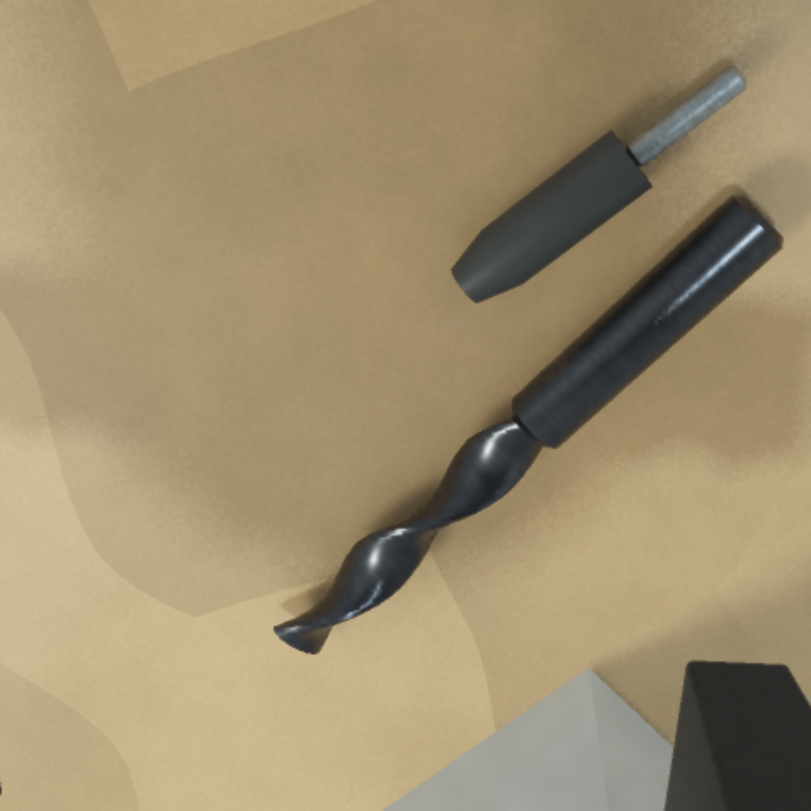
The horizontal and vertical correction to target the drill bit at (553, 407) is 2.6 cm to the right and 0.3 cm up.
In the left-right direction, the plug at (580, 196) is displaced from the claw by 2.8 cm to the right.
In the eye-in-hand camera, the up/down gap between the gripper's aim and the plug at (580, 196) is 3.5 cm up.
Going by the hand-eye camera, the hand must shift toward the spot at (369, 114) up.
